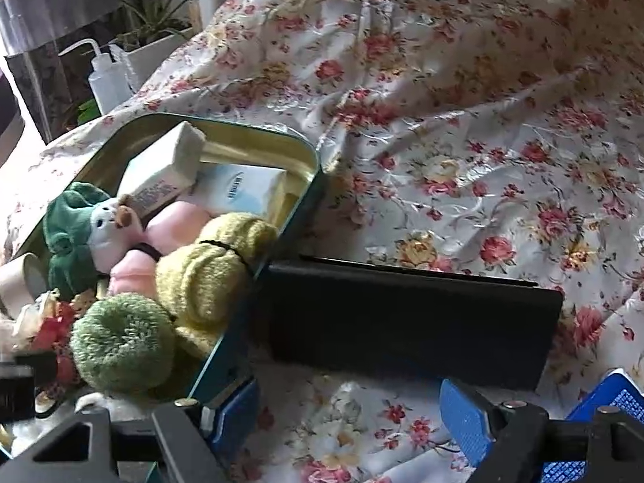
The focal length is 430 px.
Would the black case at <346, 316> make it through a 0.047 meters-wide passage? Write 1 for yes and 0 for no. 0
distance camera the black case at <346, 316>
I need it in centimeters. About 24 centimeters
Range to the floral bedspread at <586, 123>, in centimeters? About 36 centimeters
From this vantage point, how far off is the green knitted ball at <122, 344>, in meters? About 0.20 meters
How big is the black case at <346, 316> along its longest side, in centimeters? About 17 centimeters
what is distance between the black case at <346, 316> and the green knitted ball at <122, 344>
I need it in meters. About 0.12 meters
